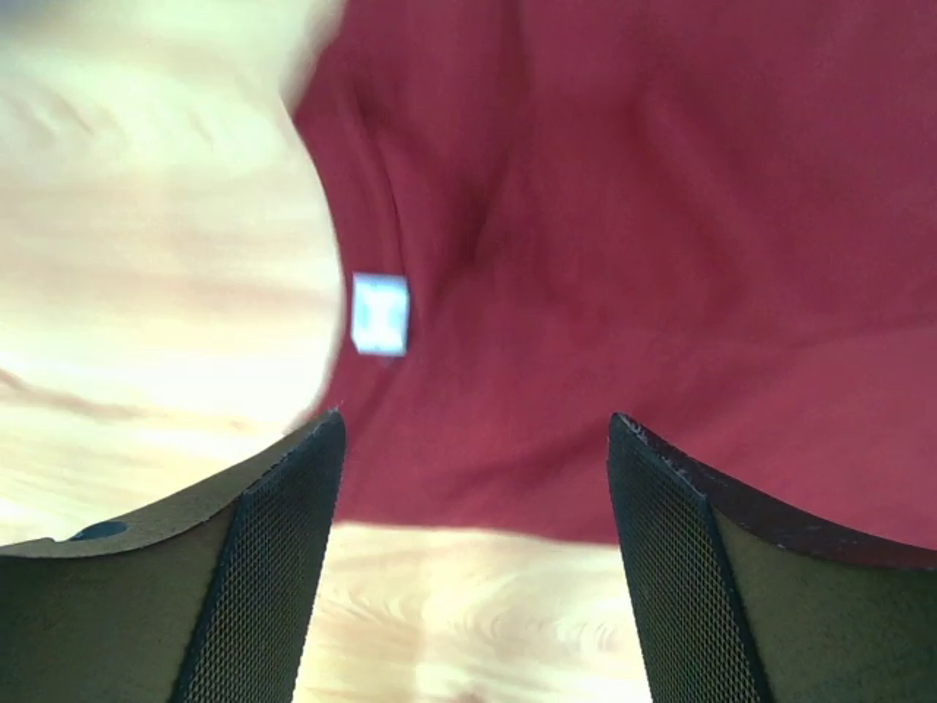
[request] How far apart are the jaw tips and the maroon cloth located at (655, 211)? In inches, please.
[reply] 4.5 inches
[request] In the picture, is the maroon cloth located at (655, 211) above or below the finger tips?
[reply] above
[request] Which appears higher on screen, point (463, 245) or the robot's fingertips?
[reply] point (463, 245)
